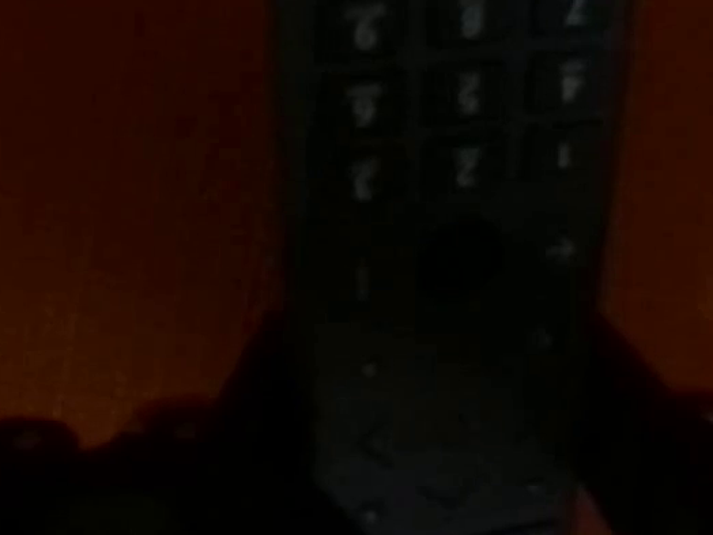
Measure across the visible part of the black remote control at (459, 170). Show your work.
Real size ≈ 4.4 cm
Endpoints: (280, 170), (610, 170)
Apparent size = 610 - 280 = 330 px
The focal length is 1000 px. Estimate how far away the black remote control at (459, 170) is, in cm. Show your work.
Distance = focal length · real size / apparent size = 1000 · 4.4 / 330 = 13.3 cm
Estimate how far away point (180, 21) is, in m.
0.18
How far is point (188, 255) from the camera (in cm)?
18.6
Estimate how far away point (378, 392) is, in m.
0.14
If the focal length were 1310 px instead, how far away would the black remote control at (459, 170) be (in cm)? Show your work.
Distance = focal length · real size / apparent size = 1310 · 4.4 / 330 = 17.5 cm
